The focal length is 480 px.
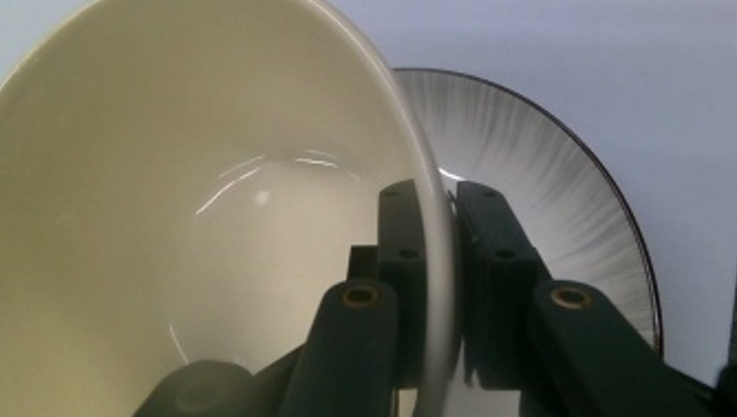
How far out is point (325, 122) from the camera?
161mm

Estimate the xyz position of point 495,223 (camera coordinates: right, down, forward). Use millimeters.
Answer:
(22, 3, 84)

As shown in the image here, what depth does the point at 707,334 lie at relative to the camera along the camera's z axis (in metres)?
0.148

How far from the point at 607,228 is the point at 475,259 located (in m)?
0.088

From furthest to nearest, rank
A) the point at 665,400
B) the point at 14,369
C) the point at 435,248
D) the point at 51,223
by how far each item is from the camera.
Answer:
the point at 51,223 > the point at 14,369 > the point at 435,248 > the point at 665,400

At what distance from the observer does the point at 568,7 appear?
8.06 inches

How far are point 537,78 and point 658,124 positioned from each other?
51mm

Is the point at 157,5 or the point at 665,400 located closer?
the point at 665,400

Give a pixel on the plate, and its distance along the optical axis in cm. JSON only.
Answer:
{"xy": [543, 182], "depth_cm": 16.6}

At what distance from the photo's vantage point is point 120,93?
162 mm

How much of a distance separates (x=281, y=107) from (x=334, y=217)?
0.043 meters

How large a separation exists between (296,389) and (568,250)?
0.128 m

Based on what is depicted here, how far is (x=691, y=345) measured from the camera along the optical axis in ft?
0.487

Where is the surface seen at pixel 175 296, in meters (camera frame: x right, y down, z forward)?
(-0.074, 0.034, 0.189)

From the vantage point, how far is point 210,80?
0.535 feet

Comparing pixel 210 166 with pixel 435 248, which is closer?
pixel 435 248

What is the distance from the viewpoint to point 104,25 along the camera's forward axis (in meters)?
0.135

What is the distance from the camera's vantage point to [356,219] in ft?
0.558
